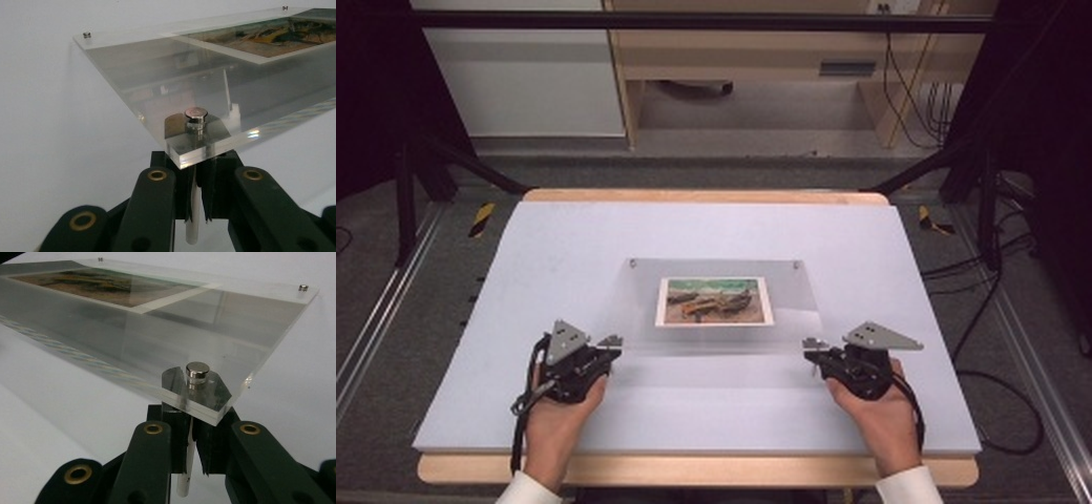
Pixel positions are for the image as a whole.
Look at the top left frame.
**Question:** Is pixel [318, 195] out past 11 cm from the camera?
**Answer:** yes

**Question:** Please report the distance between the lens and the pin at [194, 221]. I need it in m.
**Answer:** 0.090 m

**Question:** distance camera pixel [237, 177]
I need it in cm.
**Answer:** 7.1 cm

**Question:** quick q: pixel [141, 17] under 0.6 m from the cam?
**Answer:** yes

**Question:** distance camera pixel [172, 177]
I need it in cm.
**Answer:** 7.1 cm

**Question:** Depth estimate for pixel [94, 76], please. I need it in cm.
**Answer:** 21.6 cm

